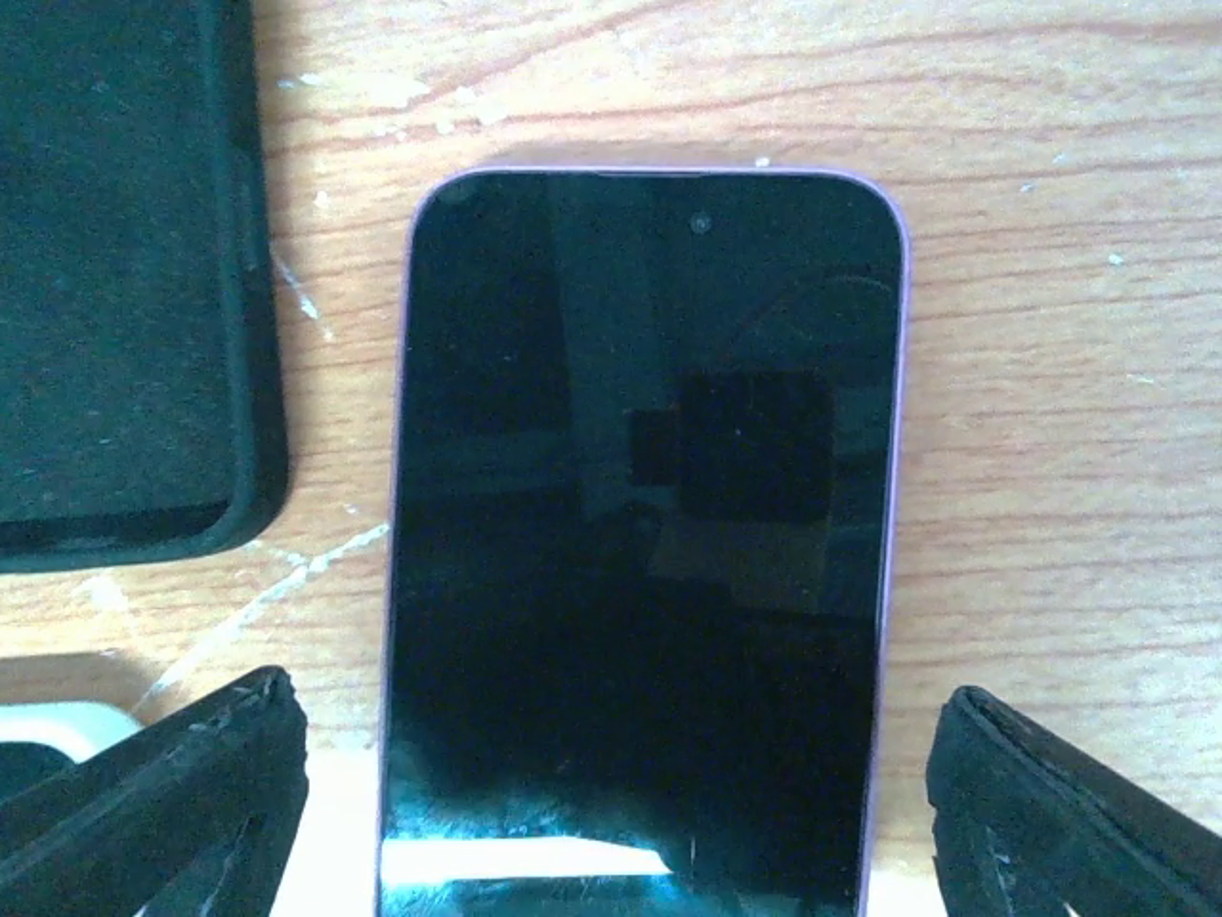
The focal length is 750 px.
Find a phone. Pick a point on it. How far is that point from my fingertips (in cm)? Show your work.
Where the fingertips would meet: pixel (621, 709), depth ≈ 9.6 cm
Phone: pixel (652, 377), depth ≈ 10.6 cm
Forward = object depth - fingertip depth = 10.6 - 9.6 = 1.0 cm
Right of the fingertips ≈ 0.4 cm
Down from the fingertips ≈ -4.4 cm
Total distance = √(forward² + right² + down²) = √(1.0² + 0.4² + (-4.4)²) = 4.5 cm
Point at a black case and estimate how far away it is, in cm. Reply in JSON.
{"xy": [142, 402], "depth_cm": 12.1}
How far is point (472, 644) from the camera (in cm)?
10.9
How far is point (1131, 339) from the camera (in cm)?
10.6
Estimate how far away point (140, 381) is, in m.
0.121
